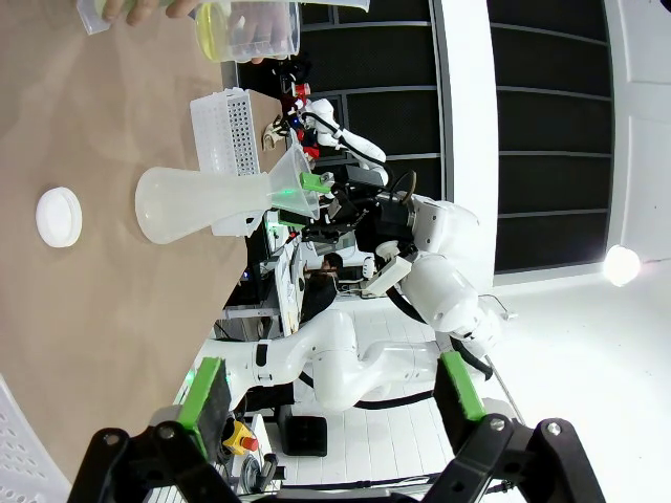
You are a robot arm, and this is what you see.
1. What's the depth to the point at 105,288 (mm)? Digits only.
349
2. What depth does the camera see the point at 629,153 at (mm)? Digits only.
4101
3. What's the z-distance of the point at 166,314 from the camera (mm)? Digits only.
492
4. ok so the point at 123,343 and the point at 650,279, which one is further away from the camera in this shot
point at 650,279
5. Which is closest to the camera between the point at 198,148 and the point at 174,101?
point at 174,101
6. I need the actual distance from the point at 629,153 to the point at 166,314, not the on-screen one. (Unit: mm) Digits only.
5961
